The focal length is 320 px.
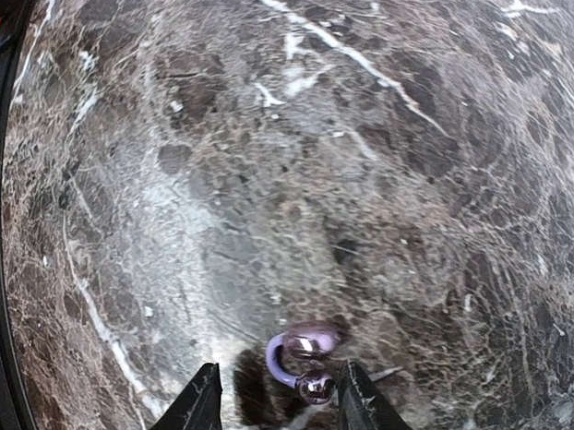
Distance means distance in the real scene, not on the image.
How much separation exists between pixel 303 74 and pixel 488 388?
0.515 ft

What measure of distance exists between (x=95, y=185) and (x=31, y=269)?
0.06 metres

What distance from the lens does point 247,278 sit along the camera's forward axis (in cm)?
11.6

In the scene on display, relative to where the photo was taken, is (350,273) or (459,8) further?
(459,8)

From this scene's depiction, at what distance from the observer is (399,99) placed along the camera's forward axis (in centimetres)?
12.9

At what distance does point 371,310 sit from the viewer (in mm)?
107

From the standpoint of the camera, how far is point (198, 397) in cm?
7.0

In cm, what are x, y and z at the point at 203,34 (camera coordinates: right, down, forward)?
(-4.7, -10.2, 15.5)

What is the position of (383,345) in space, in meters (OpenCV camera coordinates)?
(0.035, 0.047, 0.103)

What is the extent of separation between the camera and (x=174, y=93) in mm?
145

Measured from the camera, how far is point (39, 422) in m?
0.10

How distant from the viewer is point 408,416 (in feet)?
0.31

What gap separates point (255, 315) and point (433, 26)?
17.0cm

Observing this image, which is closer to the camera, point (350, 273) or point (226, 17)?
point (350, 273)

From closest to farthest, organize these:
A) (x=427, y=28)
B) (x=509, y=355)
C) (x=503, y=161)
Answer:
1. (x=509, y=355)
2. (x=503, y=161)
3. (x=427, y=28)

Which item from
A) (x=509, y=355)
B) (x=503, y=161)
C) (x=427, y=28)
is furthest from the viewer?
(x=427, y=28)

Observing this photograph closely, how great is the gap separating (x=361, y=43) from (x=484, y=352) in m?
0.15

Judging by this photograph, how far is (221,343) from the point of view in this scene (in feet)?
0.36

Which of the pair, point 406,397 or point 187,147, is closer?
point 406,397

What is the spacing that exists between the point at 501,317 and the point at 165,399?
0.14 meters

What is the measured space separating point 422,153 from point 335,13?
0.308 ft

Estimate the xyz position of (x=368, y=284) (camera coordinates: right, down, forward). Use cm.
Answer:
(3.0, 2.5, 11.0)

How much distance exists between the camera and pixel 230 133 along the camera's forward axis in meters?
0.13
